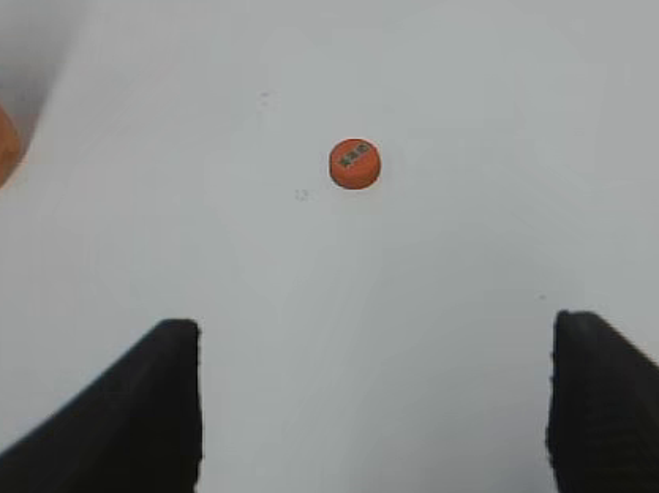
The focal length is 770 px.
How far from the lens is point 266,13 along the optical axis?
0.558 meters

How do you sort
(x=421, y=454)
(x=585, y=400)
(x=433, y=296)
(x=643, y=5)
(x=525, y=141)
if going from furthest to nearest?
(x=643, y=5) > (x=525, y=141) > (x=433, y=296) > (x=421, y=454) > (x=585, y=400)

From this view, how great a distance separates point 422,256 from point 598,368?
0.331 meters

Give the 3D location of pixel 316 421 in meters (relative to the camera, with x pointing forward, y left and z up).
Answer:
(0.378, 0.006, -0.084)

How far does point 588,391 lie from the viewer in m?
0.100

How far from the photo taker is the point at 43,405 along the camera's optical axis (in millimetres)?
395

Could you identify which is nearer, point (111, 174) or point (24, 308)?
point (24, 308)

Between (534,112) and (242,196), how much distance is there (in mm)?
191

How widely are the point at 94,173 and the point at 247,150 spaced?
94 millimetres

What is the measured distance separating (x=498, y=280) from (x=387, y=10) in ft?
0.782

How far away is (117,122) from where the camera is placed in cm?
51.0

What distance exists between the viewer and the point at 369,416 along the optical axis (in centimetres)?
37.7

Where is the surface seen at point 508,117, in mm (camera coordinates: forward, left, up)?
(482, -113, 82)

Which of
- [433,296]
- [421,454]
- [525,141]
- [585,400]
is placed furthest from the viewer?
[525,141]

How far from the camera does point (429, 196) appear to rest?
0.451 m

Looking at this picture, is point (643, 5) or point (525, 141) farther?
point (643, 5)

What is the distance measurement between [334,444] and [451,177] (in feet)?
0.573

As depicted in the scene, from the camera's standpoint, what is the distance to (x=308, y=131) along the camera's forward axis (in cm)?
48.7

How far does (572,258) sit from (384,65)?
189 millimetres

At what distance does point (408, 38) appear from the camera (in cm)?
53.2

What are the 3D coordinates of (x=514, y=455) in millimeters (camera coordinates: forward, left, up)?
(361, -86, -97)

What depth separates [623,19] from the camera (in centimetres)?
52.9

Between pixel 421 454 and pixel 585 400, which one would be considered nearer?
pixel 585 400
